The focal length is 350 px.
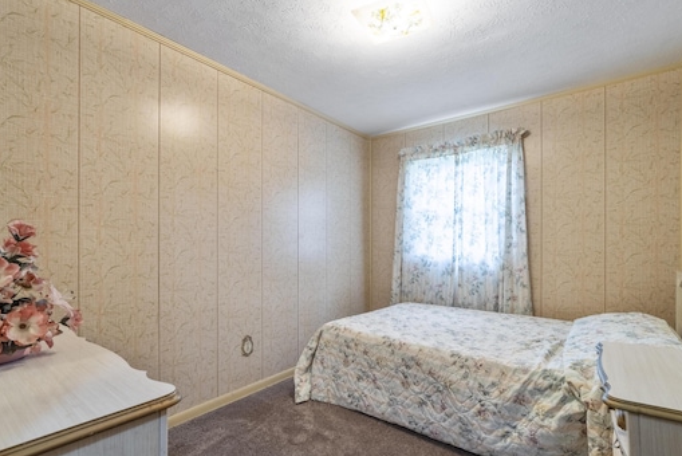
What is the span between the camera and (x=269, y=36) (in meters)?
2.08

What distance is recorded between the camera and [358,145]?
3.91 metres

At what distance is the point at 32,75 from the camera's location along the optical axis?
154cm

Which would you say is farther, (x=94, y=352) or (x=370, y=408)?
(x=370, y=408)

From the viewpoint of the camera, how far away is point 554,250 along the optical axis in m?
3.03

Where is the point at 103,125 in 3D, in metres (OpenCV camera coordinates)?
(-1.29, -0.55, 1.79)

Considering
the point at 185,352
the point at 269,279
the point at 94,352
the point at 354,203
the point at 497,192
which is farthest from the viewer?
the point at 354,203

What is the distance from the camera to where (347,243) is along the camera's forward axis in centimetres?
369

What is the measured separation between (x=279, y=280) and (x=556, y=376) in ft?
6.30

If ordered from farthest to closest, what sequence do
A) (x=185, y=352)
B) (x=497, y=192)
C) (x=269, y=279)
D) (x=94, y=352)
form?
(x=497, y=192) > (x=269, y=279) > (x=185, y=352) > (x=94, y=352)

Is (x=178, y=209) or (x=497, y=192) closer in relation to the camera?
(x=178, y=209)

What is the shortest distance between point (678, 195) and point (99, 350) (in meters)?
3.57

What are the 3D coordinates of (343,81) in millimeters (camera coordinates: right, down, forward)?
(4, -1111, 2684)

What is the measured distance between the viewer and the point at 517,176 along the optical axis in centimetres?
315

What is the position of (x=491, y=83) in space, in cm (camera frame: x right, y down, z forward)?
(113, -110, 280)

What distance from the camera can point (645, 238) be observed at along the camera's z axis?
272 centimetres

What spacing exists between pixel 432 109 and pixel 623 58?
51.5 inches

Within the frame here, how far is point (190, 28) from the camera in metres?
1.99

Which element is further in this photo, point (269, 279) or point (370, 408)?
point (269, 279)

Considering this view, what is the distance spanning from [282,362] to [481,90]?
108 inches

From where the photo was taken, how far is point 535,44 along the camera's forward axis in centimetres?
230

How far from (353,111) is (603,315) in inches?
99.0

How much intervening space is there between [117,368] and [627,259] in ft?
10.9
